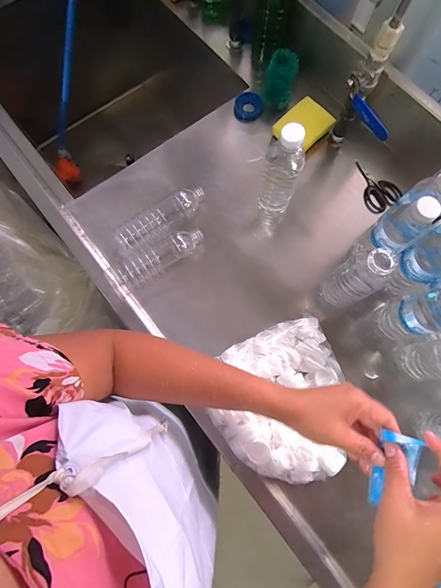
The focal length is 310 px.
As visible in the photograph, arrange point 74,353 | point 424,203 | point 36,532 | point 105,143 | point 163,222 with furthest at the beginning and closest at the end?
point 105,143
point 163,222
point 424,203
point 74,353
point 36,532

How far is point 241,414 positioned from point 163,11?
3.825ft

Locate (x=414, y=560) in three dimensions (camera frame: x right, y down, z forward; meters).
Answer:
(0.159, 0.217, 0.256)

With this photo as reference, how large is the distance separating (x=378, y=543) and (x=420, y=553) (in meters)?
0.032

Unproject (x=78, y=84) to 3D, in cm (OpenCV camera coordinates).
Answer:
(-43.8, -65.0, 97.1)

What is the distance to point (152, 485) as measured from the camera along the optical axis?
273mm

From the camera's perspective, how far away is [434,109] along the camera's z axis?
0.523m

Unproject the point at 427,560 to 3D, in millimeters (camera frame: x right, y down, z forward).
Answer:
(168, 216, 255)

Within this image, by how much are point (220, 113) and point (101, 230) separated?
0.341 metres

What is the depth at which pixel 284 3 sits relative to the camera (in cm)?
57.1

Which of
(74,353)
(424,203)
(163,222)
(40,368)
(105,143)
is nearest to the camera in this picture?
(40,368)

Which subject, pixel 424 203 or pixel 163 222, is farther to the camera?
pixel 163 222

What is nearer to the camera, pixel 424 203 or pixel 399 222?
pixel 424 203

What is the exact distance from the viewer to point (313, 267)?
77.4cm

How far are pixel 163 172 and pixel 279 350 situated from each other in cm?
39.4

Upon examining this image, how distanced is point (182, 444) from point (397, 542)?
250mm

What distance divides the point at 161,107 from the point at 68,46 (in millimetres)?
341

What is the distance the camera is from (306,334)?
493 millimetres

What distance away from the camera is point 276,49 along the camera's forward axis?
636mm

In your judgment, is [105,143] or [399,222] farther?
[105,143]

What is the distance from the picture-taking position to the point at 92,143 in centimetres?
106.9

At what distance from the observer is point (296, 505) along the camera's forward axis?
45.6cm

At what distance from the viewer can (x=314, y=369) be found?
0.473 m
